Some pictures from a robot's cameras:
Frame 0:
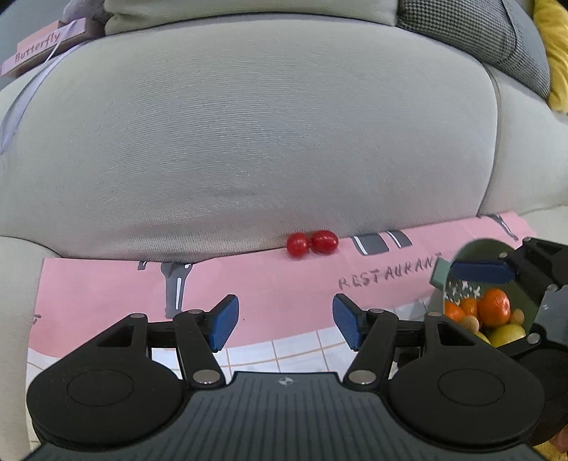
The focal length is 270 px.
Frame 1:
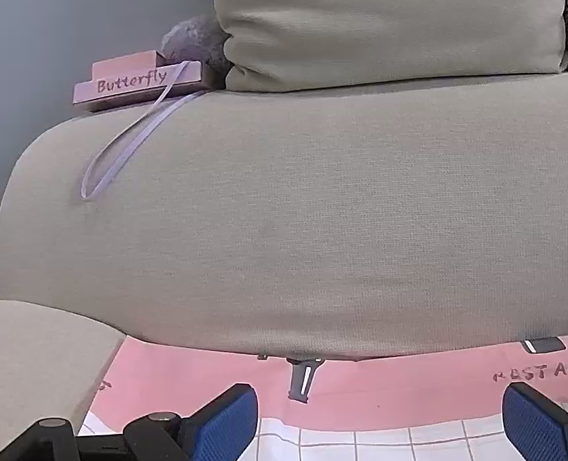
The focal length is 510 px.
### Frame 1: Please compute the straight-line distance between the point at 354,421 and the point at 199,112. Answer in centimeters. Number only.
37.4

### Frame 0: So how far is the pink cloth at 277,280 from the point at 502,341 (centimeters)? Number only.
28.6

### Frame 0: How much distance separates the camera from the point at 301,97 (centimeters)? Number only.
25.6

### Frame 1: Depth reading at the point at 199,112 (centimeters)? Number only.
57.2

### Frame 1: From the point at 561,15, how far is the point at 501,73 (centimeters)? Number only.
12.5

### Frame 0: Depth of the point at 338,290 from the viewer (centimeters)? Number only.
29.8

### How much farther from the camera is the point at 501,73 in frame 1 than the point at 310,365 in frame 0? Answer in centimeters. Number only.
28.1

